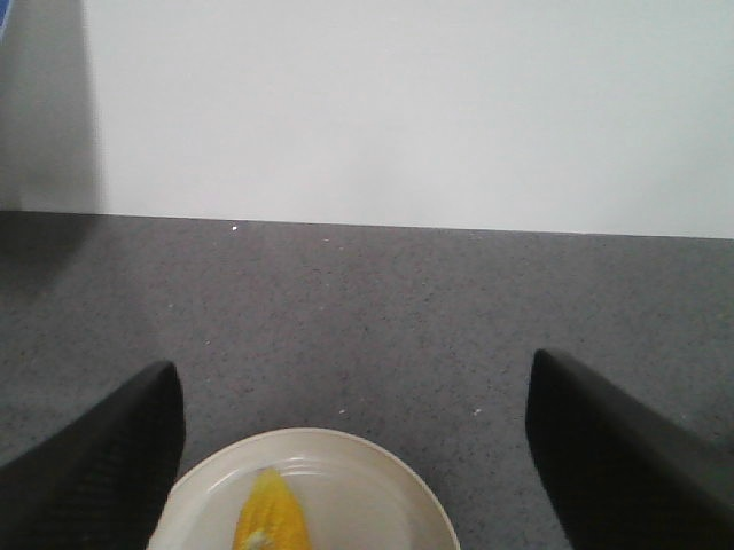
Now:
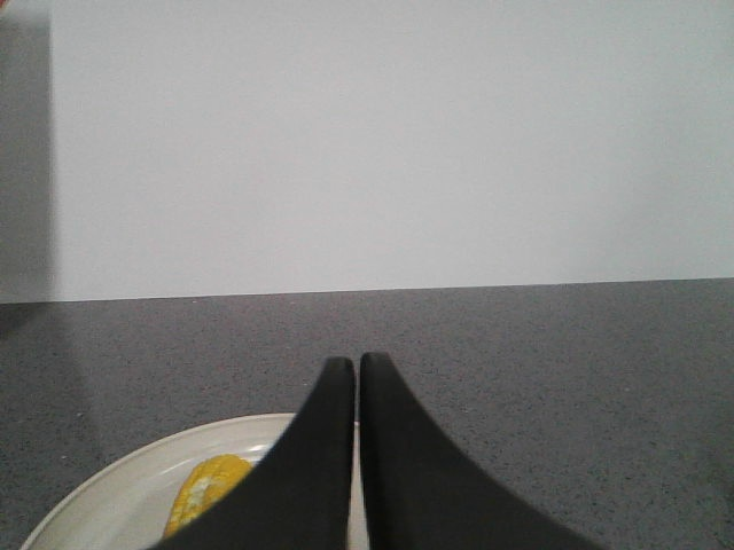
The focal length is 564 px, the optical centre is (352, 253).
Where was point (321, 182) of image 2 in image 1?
[362, 122]
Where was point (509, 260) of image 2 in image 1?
[543, 209]
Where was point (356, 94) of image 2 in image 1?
[408, 33]
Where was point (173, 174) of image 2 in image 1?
[211, 103]
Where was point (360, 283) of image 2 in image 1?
[392, 218]
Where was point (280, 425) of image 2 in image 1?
[315, 439]
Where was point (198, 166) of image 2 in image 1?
[237, 97]
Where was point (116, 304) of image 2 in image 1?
[160, 224]
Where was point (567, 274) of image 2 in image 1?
[598, 225]
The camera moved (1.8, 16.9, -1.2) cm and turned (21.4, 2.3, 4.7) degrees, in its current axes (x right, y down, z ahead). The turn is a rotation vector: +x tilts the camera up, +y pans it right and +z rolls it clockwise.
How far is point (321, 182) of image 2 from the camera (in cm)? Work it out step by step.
Match in image 1: (362, 122)
Lens distortion: small
Without the rotation = (362, 122) rotated by (-21.4, -2.3, -4.7) degrees = (337, 336)
Disparity in y = 336 - 182 = 154 px
Pixels from centre = 336 - 253 = 83 px
Depth = (focal length * move down - pixels from centre * move ahead) / disparity = (564 * 16.9 - 83 * (-1.2)) / 154 = (9531.6 - (-99.6)) / 154 = 9631.2 / 154 = 62.5 cm
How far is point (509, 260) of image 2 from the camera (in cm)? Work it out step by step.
Match in image 1: (543, 209)
Lens distortion: small
Without the rotation = (543, 209) rotated by (-21.4, -2.3, -4.7) degrees = (529, 408)
Disparity in y = 408 - 260 = 148 px
Pixels from centre = 408 - 253 = 155 px
Depth = (focal length * move down - pixels from centre * move ahead) / disparity = (564 * 16.9 - 155 * (-1.2)) / 148 = (9531.6 - (-186)) / 148 = 9717.6 / 148 = 65.7 cm
